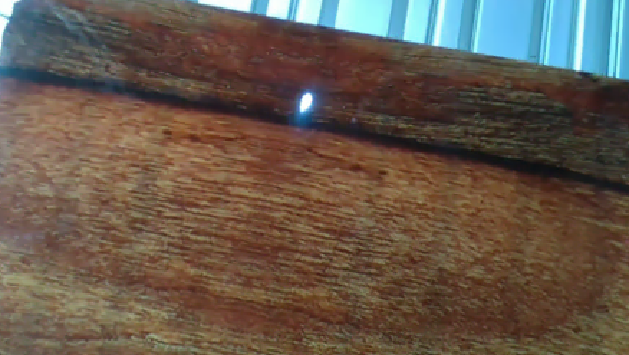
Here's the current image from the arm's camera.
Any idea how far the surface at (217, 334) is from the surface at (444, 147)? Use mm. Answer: 156 millimeters
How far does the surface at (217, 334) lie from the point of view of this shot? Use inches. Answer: 12.8 inches
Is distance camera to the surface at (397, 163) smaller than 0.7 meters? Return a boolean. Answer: true
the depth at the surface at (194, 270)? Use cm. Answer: 33.2 centimeters
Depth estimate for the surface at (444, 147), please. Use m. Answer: 0.356 meters
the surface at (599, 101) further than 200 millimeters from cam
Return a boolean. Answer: true
